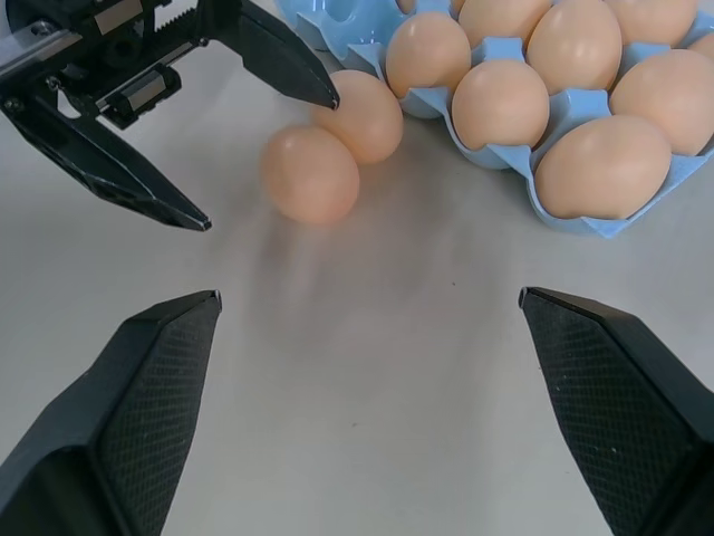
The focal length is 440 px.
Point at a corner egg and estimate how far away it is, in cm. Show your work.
Pixel: (502, 101)
Edges: (452, 107), (548, 100)
Size in pixels = sqrt((548 - 452)**2 + (107 - 100)**2) = 96 px
Physical size ~ 3.9 cm
Depth = focal length * physical size / size in pixels = 440 * 3.9 / 96 = 17.9 cm
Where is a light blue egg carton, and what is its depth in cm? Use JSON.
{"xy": [353, 28], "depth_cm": 24.8}
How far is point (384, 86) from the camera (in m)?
0.20
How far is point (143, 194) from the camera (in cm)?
14.0
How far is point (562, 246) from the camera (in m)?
0.19
